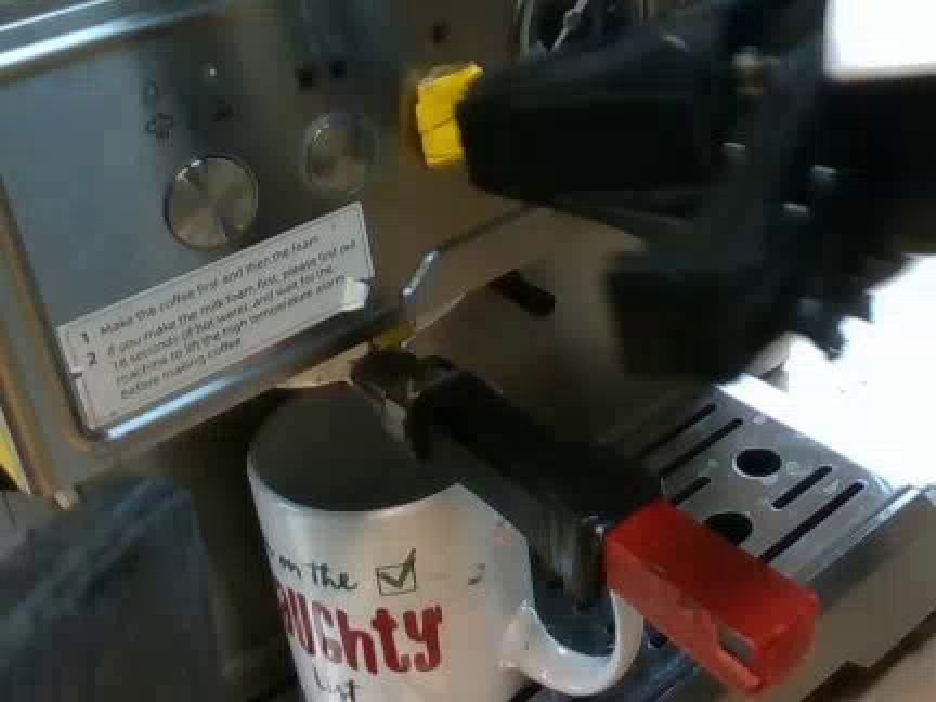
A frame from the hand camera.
Question: With x growing to the right, is centre_x minus the white instruction label at pixel [222, 321]'s x less than zero?
Answer: no

Question: If a laser pointer held at the white instruction label at pixel [222, 321] put its dot on the white mug at pixel [384, 603], in which direction across the image was it shining, left or right?
Answer: right

